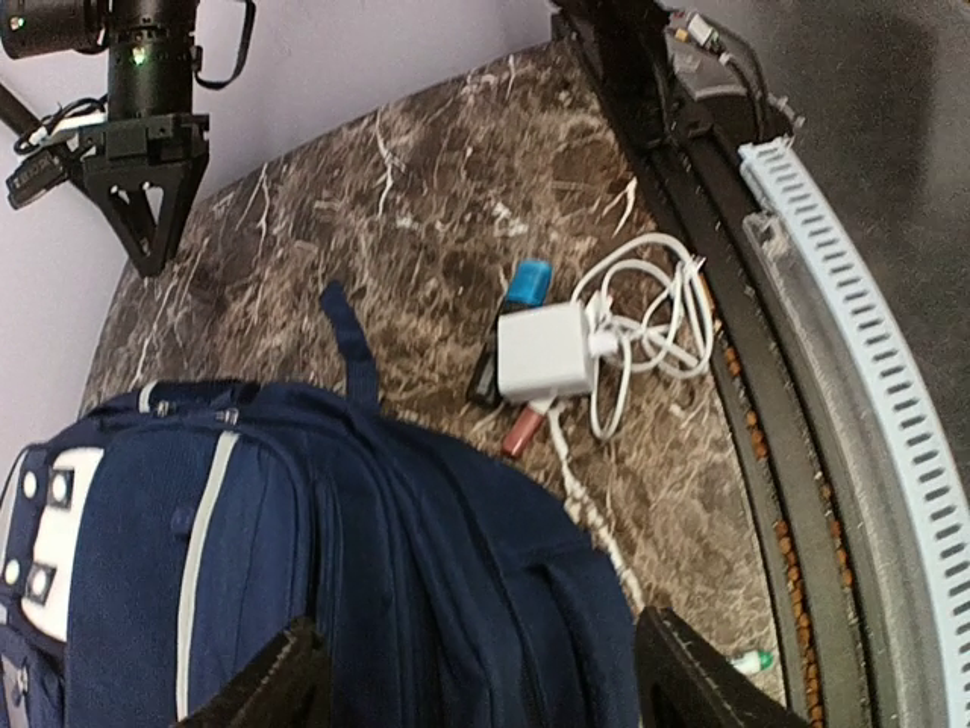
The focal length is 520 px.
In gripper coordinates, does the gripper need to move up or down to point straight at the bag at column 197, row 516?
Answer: down
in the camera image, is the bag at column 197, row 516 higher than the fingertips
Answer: yes
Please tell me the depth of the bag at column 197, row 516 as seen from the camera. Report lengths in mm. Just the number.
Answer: 180
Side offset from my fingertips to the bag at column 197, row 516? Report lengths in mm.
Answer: left by 111
